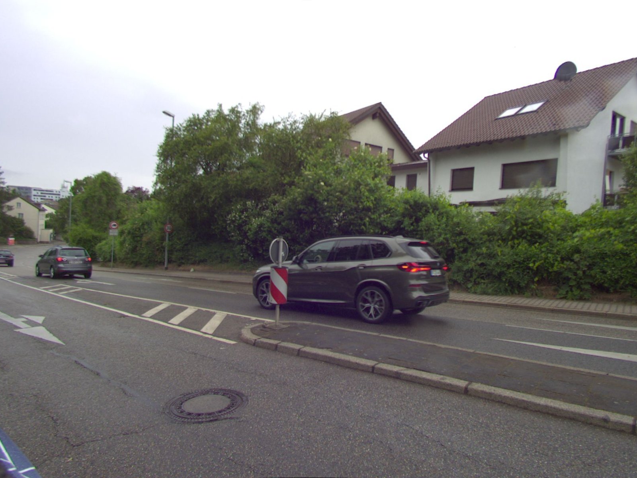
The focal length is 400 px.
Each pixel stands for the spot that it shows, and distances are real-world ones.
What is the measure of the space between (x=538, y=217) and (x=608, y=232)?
6.11 ft

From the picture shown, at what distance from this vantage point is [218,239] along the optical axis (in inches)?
962

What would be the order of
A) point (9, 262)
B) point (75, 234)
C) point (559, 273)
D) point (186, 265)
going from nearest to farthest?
point (559, 273) → point (186, 265) → point (9, 262) → point (75, 234)

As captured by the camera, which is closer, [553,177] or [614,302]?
[614,302]

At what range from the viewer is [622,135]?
892 inches

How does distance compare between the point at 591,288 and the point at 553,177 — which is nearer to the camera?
the point at 591,288

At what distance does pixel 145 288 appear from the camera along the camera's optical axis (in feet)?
49.9

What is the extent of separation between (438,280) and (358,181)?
33.4 feet

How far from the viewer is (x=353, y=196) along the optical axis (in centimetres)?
1627

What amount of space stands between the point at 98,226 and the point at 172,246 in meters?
25.9

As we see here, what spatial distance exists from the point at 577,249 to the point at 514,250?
1679 millimetres

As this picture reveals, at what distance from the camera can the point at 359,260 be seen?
997 cm

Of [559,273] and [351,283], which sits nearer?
[351,283]

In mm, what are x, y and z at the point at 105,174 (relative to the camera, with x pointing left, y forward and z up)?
(25718, 47381, 7579)

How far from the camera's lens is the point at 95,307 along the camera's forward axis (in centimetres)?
971

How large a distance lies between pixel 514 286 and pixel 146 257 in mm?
24147

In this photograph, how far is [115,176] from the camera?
4959cm

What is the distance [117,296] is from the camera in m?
12.4

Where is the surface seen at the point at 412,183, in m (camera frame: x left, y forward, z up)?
(-7.09, 30.20, 4.09)

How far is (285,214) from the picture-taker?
18394 millimetres

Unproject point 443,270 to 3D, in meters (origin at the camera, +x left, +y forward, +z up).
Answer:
(-2.25, 7.21, -0.55)

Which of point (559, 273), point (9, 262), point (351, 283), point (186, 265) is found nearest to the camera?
point (351, 283)

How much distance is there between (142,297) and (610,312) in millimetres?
12708
